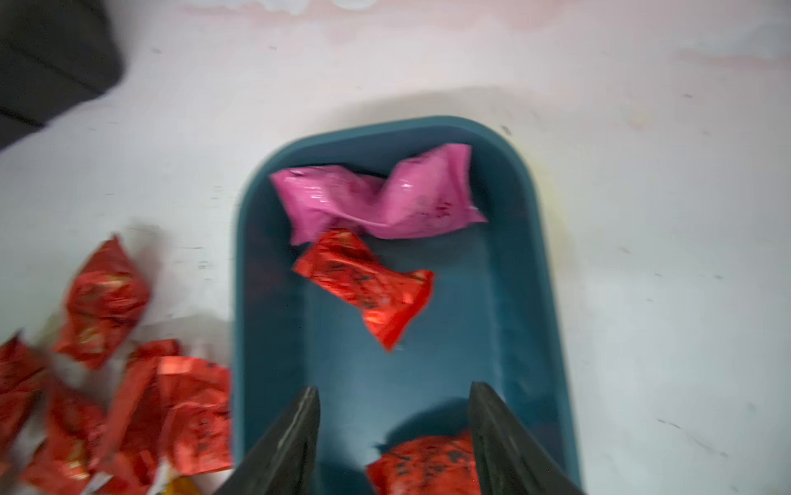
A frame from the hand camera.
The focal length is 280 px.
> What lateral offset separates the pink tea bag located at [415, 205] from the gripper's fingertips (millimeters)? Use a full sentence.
The off-center distance of the pink tea bag located at [415, 205] from the gripper centerline is 13 millimeters to the right.
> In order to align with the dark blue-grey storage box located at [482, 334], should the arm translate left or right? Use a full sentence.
For alignment with the dark blue-grey storage box located at [482, 334], the direction of travel is right.
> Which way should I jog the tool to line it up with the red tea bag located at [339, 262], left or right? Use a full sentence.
To line up with the red tea bag located at [339, 262], the gripper must shift left.
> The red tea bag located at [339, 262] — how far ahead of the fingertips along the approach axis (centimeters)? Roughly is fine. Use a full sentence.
The fingertips would come level with the red tea bag located at [339, 262] after a forward move of 10 centimeters.
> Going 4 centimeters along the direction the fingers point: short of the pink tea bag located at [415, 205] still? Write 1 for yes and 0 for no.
1
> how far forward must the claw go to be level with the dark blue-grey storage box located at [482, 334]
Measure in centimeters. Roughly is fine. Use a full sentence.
The gripper's remaining advance to be level with the dark blue-grey storage box located at [482, 334] is 9 centimeters.
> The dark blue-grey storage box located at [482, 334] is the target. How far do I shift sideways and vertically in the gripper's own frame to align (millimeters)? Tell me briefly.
Shift 64 millimeters to the right and 55 millimeters down.
